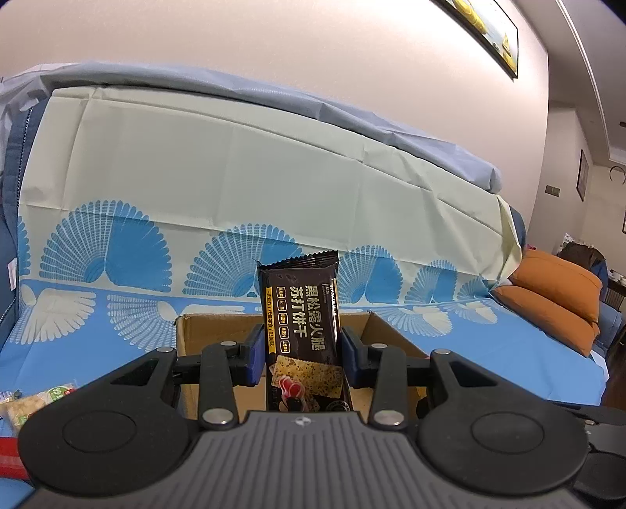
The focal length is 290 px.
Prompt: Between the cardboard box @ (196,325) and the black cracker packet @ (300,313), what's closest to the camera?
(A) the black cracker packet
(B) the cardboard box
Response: A

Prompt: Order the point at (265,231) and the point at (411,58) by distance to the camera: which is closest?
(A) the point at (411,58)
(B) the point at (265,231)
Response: B

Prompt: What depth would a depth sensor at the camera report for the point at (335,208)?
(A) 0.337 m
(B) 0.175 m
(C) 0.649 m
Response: C

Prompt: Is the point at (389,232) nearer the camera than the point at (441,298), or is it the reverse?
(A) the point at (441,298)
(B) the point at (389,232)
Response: B

